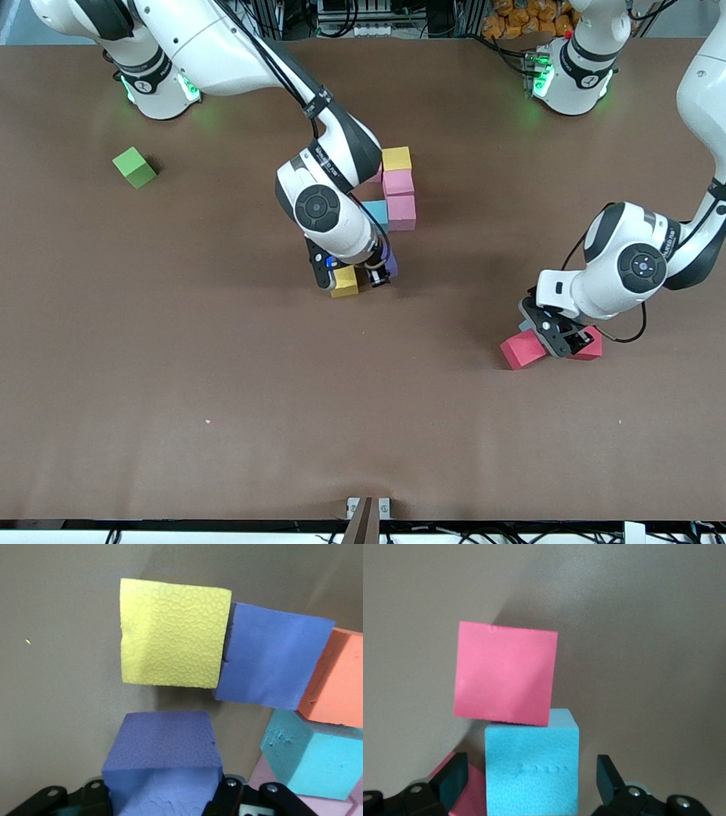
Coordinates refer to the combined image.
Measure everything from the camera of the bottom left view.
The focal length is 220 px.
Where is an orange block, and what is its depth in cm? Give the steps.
Location: (334, 680)
Opposite edges: (329, 723), (342, 629)
Apparent size = √((342 − 329)² + (723 − 629)²) = 95 px
True size ≈ 6.4 cm
Distance = focal length × true size / apparent size = 220 × 6.4 / 95 = 14.8 cm
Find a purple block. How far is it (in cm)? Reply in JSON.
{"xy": [162, 759], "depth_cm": 11.6}
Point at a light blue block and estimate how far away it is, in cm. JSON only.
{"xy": [309, 756], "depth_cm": 16.4}
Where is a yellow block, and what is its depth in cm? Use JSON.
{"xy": [173, 637], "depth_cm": 12.2}
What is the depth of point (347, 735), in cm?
15.7
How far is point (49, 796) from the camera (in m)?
0.101
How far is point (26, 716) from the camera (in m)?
0.209
